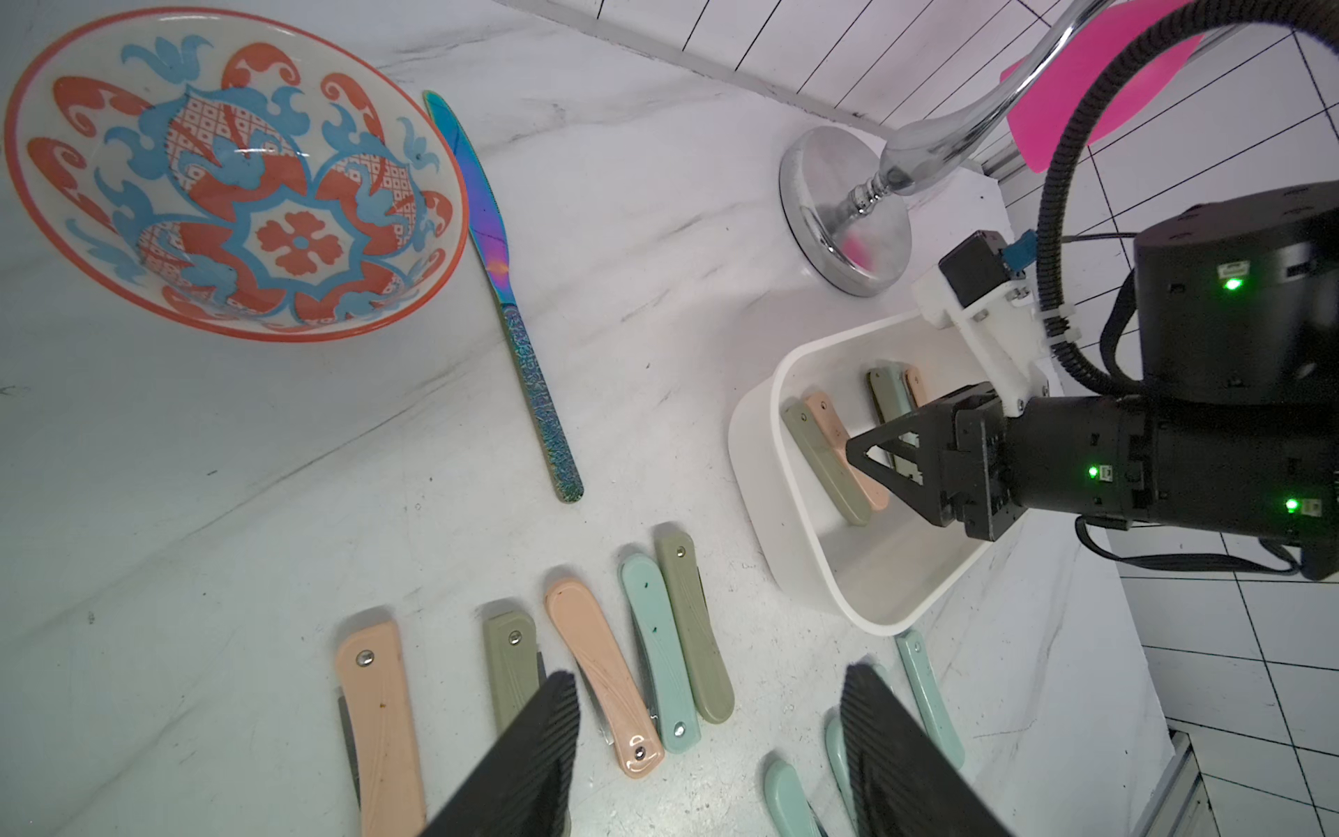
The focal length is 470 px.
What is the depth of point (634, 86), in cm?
34.5
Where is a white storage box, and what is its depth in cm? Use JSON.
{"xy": [867, 556], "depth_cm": 35.1}
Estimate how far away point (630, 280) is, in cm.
30.5
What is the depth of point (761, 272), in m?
0.370
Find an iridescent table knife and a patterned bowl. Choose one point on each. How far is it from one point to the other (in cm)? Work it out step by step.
Iridescent table knife: pixel (485, 216), depth ≈ 26.0 cm
Patterned bowl: pixel (230, 169), depth ≈ 19.5 cm
Gap in the image plane ≈ 7.8 cm
Depth gap = 26.0 − 19.5 = 6.5 cm
Straight-line distance = √(gap in the image plane² + depth gap²) = √(7.8² + 6.5²) = 10.2 cm
